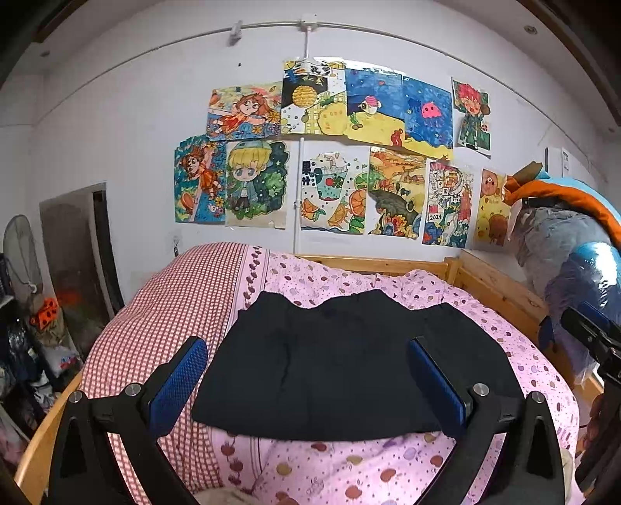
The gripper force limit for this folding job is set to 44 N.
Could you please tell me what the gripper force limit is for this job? 44 N
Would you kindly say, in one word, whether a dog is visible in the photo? No
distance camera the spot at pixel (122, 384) about 9.2 inches
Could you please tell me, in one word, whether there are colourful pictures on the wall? Yes
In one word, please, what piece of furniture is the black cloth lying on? Bed
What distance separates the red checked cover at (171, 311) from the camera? about 15.6 inches
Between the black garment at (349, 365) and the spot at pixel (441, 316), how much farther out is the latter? about 6.6 inches
